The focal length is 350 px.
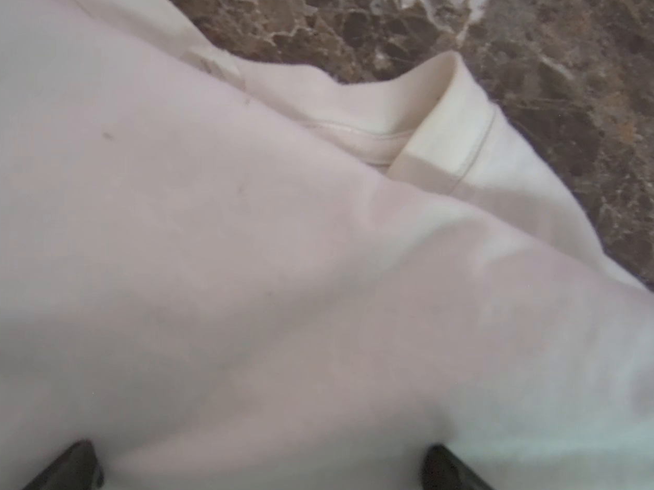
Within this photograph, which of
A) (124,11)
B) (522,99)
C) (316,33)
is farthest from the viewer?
(522,99)

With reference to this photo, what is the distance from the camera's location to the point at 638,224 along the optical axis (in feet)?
0.568

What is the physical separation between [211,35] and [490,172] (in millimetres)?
103

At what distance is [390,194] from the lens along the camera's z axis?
4.28 inches

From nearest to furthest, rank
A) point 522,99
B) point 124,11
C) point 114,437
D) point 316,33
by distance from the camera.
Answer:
point 114,437
point 124,11
point 316,33
point 522,99

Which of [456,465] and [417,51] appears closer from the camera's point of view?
[456,465]

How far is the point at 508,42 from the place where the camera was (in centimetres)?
16.1

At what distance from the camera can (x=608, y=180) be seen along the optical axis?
17.0cm

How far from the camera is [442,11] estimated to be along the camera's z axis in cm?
15.1

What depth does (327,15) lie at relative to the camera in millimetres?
133

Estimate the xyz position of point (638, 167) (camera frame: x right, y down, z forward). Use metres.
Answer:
(0.126, -0.029, 0.177)

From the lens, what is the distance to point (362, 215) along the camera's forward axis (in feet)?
0.341

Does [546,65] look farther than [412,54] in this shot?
Yes

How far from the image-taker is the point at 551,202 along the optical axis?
0.140 meters

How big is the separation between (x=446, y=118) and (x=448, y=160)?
0.013m

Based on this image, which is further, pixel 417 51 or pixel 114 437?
pixel 417 51

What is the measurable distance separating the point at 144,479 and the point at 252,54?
124mm

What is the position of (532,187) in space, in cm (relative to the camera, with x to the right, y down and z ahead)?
(6.8, -1.8, 13.8)

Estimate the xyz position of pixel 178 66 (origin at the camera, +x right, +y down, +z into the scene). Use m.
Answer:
(-0.044, -0.049, 0.098)

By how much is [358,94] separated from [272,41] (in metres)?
0.034

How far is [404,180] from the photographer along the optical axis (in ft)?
0.398

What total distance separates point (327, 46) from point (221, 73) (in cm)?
4.1

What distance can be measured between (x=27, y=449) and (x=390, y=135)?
0.442 feet
